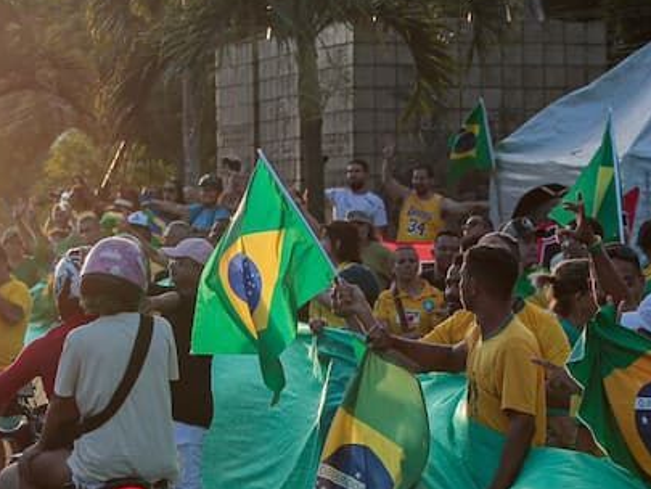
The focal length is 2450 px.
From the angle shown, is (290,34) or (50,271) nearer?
(50,271)

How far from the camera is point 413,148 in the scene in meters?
30.2

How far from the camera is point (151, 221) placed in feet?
61.8

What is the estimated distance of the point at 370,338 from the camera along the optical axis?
9.10 metres

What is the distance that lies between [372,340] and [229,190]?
11864mm

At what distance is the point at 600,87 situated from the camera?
27531mm

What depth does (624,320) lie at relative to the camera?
37.1 feet

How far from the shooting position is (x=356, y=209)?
21.4 meters

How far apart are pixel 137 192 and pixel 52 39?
992 inches

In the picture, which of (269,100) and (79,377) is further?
(269,100)

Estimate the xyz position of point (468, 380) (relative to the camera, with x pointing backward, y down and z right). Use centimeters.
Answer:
(-918, 51, 54)

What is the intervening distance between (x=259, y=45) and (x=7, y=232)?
31.4 feet

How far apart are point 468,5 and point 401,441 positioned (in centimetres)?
1668

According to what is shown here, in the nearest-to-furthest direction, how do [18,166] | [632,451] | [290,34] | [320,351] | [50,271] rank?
[632,451]
[320,351]
[50,271]
[290,34]
[18,166]

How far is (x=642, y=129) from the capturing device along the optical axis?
25650mm

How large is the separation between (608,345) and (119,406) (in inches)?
82.1

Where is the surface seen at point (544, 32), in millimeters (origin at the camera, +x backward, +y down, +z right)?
(-31860, -2744, 2841)

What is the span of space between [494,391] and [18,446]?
7.79 feet

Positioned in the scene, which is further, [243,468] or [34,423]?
[243,468]

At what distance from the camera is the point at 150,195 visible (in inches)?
992

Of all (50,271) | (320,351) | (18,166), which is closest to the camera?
(320,351)

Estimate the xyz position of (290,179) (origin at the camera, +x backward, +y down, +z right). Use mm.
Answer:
(-30652, -811, -440)

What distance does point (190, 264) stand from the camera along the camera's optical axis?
13056 mm
